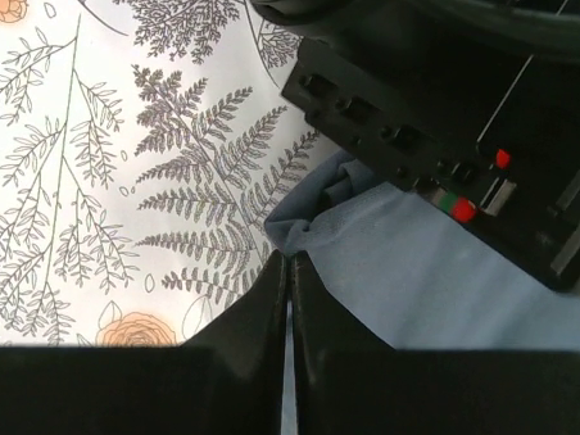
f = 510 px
Compare the depth of the spot at (x=5, y=62) and the spot at (x=434, y=161). Which is farther? Return JSON.
Answer: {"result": "spot at (x=5, y=62)"}
Please tell me the depth of the spot at (x=250, y=303) as seen from the camera. Answer in metres. Return JSON.
Answer: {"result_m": 0.102}
Is the spot at (x=522, y=76) further back in the scene than the spot at (x=372, y=85)? Return JSON.
Answer: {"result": false}
How far into the scene is the spot at (x=452, y=332), counting from the camera, in metres? Return JSON.
Answer: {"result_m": 0.220}
please estimate depth for the spot at (x=353, y=207)
Answer in metres. Return JSON.
Answer: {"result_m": 0.199}
